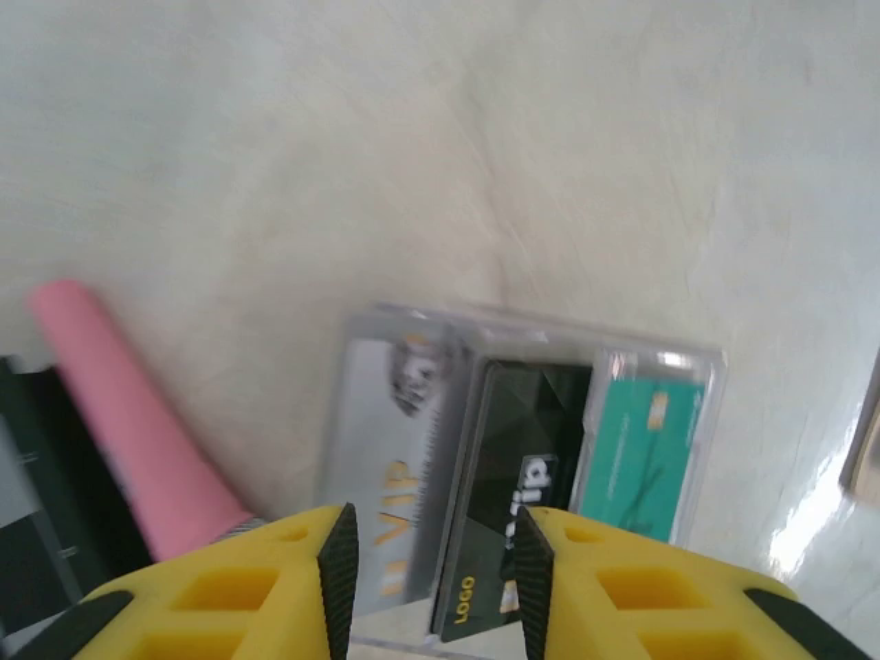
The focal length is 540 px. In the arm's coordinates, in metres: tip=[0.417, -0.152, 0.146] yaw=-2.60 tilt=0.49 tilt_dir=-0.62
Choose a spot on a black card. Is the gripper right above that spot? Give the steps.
Black card: at (530, 468)
Where the gripper would land: (480, 452)
Gap right in the picture ~ 0.013 m
Gap up in the picture ~ -0.008 m
Picture right, in the arm's axes = (cos(yaw), sin(yaw)) = (cos(-2.60), sin(-2.60)) = (-0.857, -0.516)
Picture up, in the arm's axes = (-sin(yaw), cos(yaw)) = (0.516, -0.857)
Move = gap right * picture right + gap up * picture up = 0.013 * (-0.857, -0.516) + (-0.008) * (0.516, -0.857) = (-0.015, 0.000) m
Target = tip + move = (0.417, -0.152) + (-0.015, 0.000) = (0.402, -0.152) m
Distance to move = sqrt((-0.015)**2 + 0.000**2) = 0.015 m
Lined up (within 0.02 m)? 0.015 < 0.02, so yes
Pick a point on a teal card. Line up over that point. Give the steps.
Teal card: at (640, 454)
Where the gripper would land: (480, 452)
Gap right in the picture ~ 0.047 m
Gap up in the picture ~ -0.005 m
Picture right, in the arm's axes = (cos(yaw), sin(yaw)) = (cos(-2.60), sin(-2.60)) = (-0.857, -0.516)
Picture up, in the arm's axes = (-sin(yaw), cos(yaw)) = (0.516, -0.857)
Move = gap right * picture right + gap up * picture up = 0.047 * (-0.857, -0.516) + (-0.005) * (0.516, -0.857) = (-0.043, -0.020) m
Target = tip + move = (0.417, -0.152) + (-0.043, -0.020) = (0.374, -0.172) m
Distance to move = sqrt((-0.043)**2 + (-0.020)**2) = 0.047 m
Lined up before the move (within 0.02 m)? 0.047 >= 0.02, so no
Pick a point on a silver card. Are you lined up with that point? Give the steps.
Silver card: at (392, 454)
Where the gripper would land: (480, 452)
Gap right in the picture ~ -0.026 m
Gap up in the picture ~ -0.001 m
Picture right, in the arm's axes = (cos(yaw), sin(yaw)) = (cos(-2.60), sin(-2.60)) = (-0.857, -0.516)
Picture up, in the arm's axes = (-sin(yaw), cos(yaw)) = (0.516, -0.857)
Move = gap right * picture right + gap up * picture up = -0.026 * (-0.857, -0.516) + (-0.001) * (0.516, -0.857) = (0.022, 0.014) m
Target = tip + move = (0.417, -0.152) + (0.022, 0.014) = (0.439, -0.138) m
Distance to move = sqrt(0.022**2 + 0.014**2) = 0.026 m
Lined up (within 0.02 m)? 0.026 >= 0.02, so no
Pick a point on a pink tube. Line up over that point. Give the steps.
Pink tube: at (124, 399)
Where the gripper would land: (480, 452)
Gap right in the picture ~ -0.147 m
Gap up in the picture ~ 0.008 m
Picture right, in the arm's axes = (cos(yaw), sin(yaw)) = (cos(-2.60), sin(-2.60)) = (-0.857, -0.516)
Picture up, in the arm's axes = (-sin(yaw), cos(yaw)) = (0.516, -0.857)
Move = gap right * picture right + gap up * picture up = -0.147 * (-0.857, -0.516) + 0.008 * (0.516, -0.857) = (0.130, 0.069) m
Target = tip + move = (0.417, -0.152) + (0.130, 0.069) = (0.547, -0.083) m
Distance to move = sqrt(0.130**2 + 0.069**2) = 0.147 m
Lined up before the move (within 0.02 m)? 0.147 >= 0.02, so no
